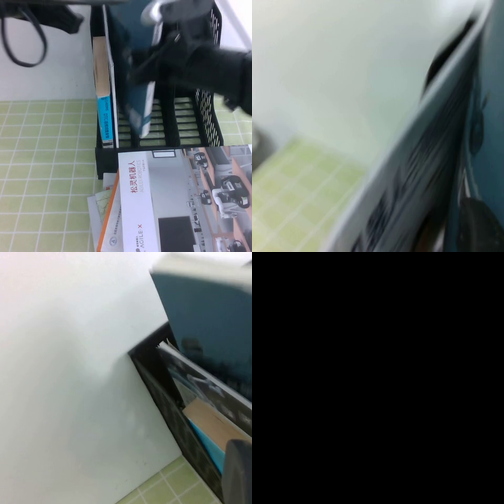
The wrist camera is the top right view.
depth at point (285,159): 23.6 in
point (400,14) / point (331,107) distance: 8.7 in
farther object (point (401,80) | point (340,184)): point (340,184)
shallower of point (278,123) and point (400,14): point (400,14)
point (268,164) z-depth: 23.4 in
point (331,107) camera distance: 20.9 in
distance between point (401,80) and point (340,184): 8.9 in
